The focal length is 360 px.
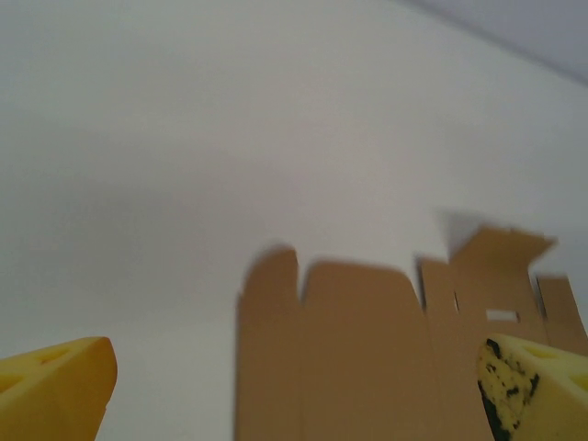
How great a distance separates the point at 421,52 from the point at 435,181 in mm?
178

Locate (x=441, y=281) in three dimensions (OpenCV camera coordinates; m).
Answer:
(0.121, 0.049, 0.289)

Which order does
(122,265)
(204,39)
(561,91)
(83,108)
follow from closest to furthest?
(122,265)
(83,108)
(204,39)
(561,91)

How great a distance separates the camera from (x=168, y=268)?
20.5cm

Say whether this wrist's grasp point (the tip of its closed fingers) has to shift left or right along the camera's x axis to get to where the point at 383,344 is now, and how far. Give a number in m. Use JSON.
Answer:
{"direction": "right", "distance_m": 0.061}

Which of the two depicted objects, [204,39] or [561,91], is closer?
[204,39]

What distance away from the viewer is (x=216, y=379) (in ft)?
0.64

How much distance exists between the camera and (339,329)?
23.5 cm

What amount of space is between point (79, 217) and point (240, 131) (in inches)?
4.77

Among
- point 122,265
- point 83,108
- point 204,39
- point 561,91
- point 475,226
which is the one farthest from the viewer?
point 561,91

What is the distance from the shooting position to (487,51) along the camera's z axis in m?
0.49

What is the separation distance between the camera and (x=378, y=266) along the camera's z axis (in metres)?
0.27

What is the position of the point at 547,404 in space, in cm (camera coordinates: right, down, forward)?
(4.9, 3.5, 6.9)

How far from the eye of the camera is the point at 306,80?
1.031 feet

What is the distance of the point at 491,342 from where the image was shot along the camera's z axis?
0.287ft

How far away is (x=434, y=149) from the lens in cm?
35.3

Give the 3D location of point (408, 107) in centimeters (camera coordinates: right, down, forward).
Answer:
(11.9, -11.3, 36.2)

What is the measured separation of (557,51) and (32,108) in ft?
2.15

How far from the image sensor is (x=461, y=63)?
445 mm

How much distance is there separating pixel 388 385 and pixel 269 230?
0.420ft

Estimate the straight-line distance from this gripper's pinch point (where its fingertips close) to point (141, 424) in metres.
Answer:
0.13

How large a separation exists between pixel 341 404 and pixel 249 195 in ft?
0.47

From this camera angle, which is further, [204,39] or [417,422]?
[204,39]

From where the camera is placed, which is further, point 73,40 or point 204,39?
point 204,39

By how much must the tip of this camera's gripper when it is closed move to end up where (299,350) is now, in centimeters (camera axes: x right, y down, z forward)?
(0.4, 4.4, 12.6)

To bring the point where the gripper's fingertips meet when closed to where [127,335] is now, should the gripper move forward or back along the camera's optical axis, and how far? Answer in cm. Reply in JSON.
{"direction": "forward", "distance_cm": 9.1}

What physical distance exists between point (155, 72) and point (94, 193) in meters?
0.10
